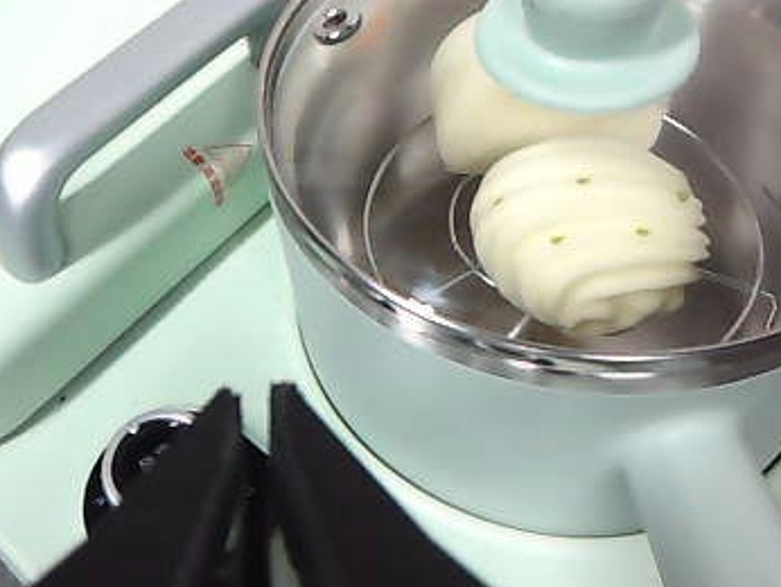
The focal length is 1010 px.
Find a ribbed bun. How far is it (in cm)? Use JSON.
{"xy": [588, 233], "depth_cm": 24.8}
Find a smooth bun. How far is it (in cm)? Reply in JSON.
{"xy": [488, 109], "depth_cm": 28.4}
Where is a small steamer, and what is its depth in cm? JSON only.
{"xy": [574, 416], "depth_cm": 21.6}
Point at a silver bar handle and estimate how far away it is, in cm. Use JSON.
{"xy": [109, 104], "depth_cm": 29.0}
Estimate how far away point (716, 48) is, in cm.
28.5
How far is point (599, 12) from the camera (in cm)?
21.9
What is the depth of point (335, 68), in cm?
28.6
